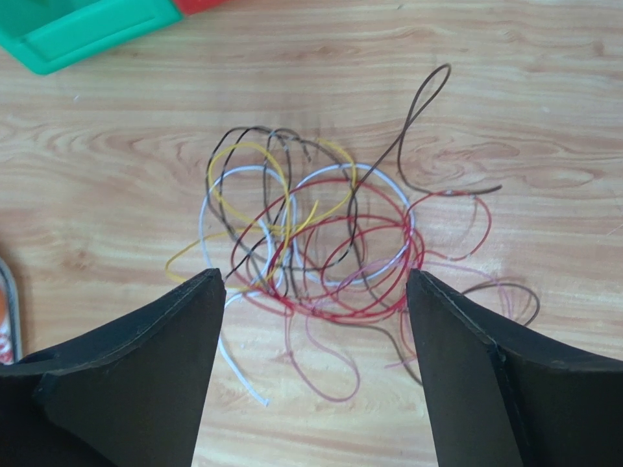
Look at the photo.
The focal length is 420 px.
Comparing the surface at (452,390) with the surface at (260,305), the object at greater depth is the surface at (260,305).
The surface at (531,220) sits 29 cm from the camera.
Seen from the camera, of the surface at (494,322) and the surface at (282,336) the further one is the surface at (282,336).
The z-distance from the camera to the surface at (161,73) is 31 cm.
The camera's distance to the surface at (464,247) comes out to 30 cm.
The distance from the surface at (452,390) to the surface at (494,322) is 2 cm.
